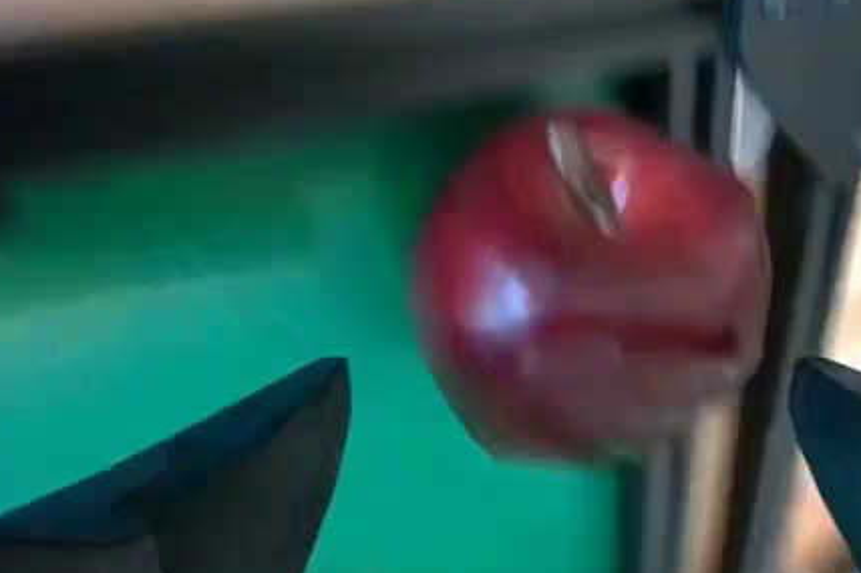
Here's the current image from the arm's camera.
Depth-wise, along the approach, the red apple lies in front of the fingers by 1.2 cm.
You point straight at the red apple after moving 0.0 cm to the left and 1.6 cm up.
